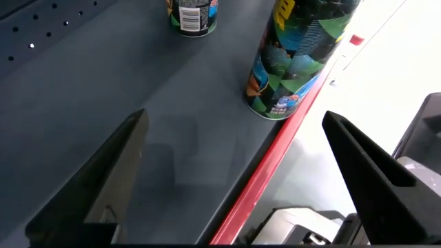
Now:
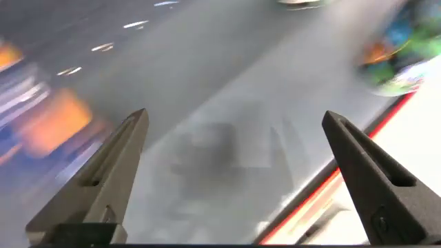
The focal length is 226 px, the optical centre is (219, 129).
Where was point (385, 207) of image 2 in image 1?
on the gripper
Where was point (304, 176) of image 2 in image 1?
[211, 212]
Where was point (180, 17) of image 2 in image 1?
[56, 54]
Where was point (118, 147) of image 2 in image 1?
on the gripper
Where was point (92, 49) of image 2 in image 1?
out of view
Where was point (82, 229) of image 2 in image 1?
on the gripper
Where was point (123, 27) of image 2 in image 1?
out of view
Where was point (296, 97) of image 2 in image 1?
[194, 131]
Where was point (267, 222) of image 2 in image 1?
out of view
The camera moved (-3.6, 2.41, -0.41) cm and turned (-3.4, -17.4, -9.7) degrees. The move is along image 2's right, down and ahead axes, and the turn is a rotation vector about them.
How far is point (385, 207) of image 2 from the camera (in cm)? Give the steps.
In image 1: it moves with the camera, so can't triangulate
Estimated depth ≈ 7.8 cm
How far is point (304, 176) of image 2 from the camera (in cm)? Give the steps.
In image 1: (211, 212)
Lens distortion: small
Corrected for the turn = (211, 212) rotated by (3.4, 17.4, 9.7) degrees = (267, 202)
Parallax in x = 267 − 304 = -37 px
Pixels from centre = 267 − 219 = 48 px
Depth = (focal length × move right − pixels from centre × move ahead) ÷ parallax = (226 × (-3.6) − 48 × (-0.41)) ÷ (-37) = (-813.6 − (-19.68)) ÷ (-37) = -793.92 ÷ (-37) = 21.5 cm
